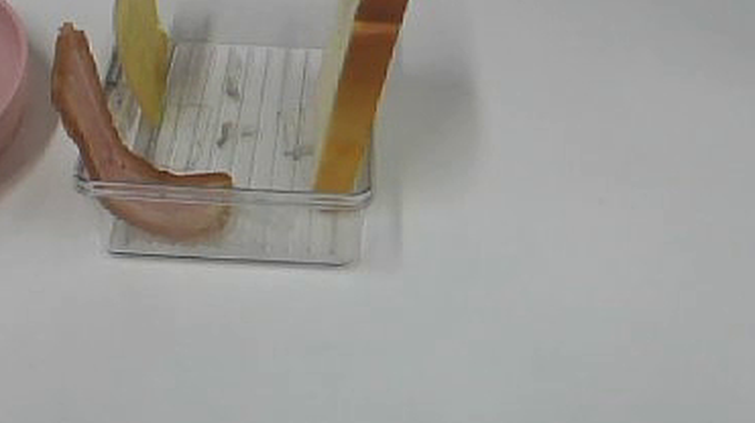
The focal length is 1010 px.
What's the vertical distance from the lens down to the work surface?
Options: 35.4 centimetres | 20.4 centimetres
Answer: 35.4 centimetres
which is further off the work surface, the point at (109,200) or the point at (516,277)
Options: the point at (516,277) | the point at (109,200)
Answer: the point at (109,200)
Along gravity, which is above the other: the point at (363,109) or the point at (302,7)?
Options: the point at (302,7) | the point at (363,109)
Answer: the point at (363,109)
